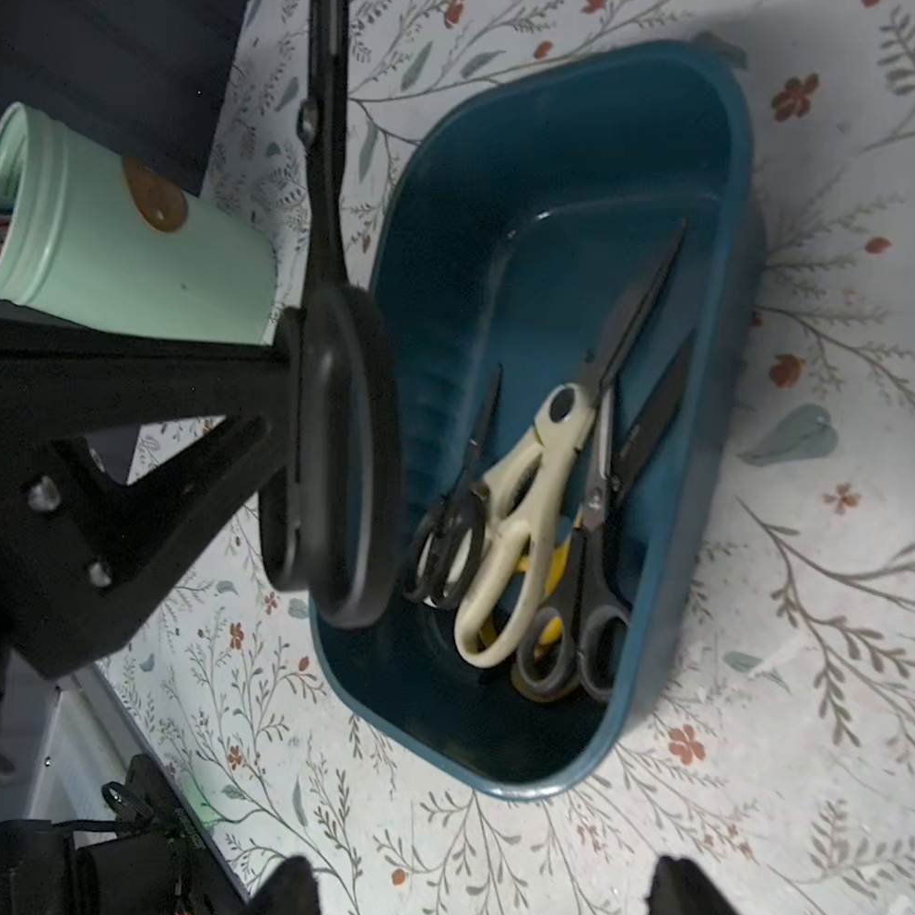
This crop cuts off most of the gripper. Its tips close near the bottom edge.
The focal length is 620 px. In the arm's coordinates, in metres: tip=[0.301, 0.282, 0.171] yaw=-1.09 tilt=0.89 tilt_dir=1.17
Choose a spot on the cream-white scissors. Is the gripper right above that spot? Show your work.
Cream-white scissors: at (541, 461)
Spot straight below the gripper: (776, 760)
Error right in the picture ≈ -0.092 m
Error up in the picture ≈ 0.116 m
Picture right, in the arm's axes = (cos(yaw), sin(yaw)) = (cos(-1.09), sin(-1.09)) = (0.462, -0.887)
Picture up, in the arm's axes = (-sin(yaw), cos(yaw)) = (0.887, 0.462)
Move = error right × picture right + error up × picture up = -0.092 × (0.462, -0.887) + 0.116 × (0.887, 0.462) = (0.060, 0.135) m
New position = tip + move = (0.301, 0.282) + (0.060, 0.135) = (0.361, 0.417) m
Length of the move = √(0.060² + 0.135²) = 0.148 m
Lined up (within 0.02 m)? 0.148 ≥ 0.02, so no
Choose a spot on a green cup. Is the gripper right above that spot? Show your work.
Green cup: at (123, 257)
Spot straight below the gripper: (776, 760)
Error right in the picture ≈ -0.334 m
Error up in the picture ≈ 0.255 m
Picture right, in the arm's axes = (cos(yaw), sin(yaw)) = (cos(-1.09), sin(-1.09)) = (0.462, -0.887)
Picture up, in the arm's axes = (-sin(yaw), cos(yaw)) = (0.887, 0.462)
Move = error right × picture right + error up × picture up = -0.334 × (0.462, -0.887) + 0.255 × (0.887, 0.462) = (0.072, 0.414) m
New position = tip + move = (0.301, 0.282) + (0.072, 0.414) = (0.373, 0.696) m
Length of the move = √(0.072² + 0.414²) = 0.420 m
Lined up (within 0.02 m)? 0.420 ≥ 0.02, so no
